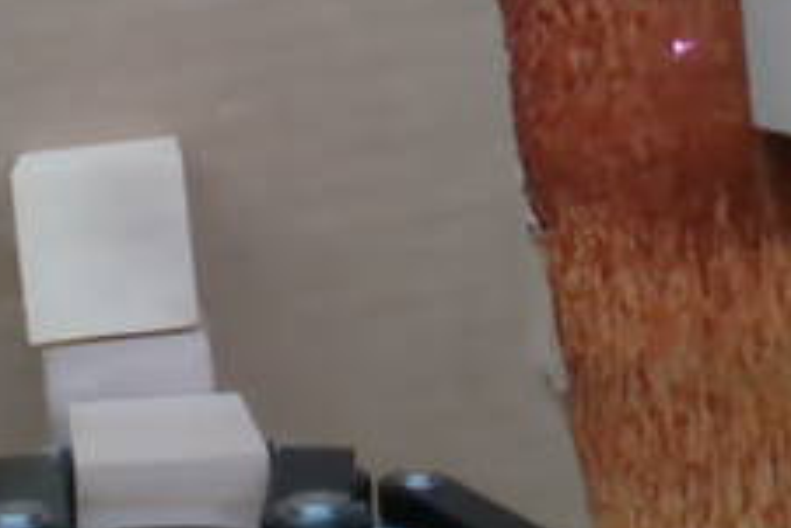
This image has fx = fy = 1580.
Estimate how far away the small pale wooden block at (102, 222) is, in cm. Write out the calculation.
Actual span: about 3.2 cm
Edge pixels: (94, 149), (115, 337)
Span in pixels = sqrt((115 - 94)^2 + (337 - 149)^2) = 189 px
Distance from the camera = focal length * actual span / span in pixels = 1580 * 3.2 / 189 = 26.8 cm
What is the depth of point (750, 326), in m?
0.32
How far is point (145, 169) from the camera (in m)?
0.27
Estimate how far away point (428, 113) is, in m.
0.31
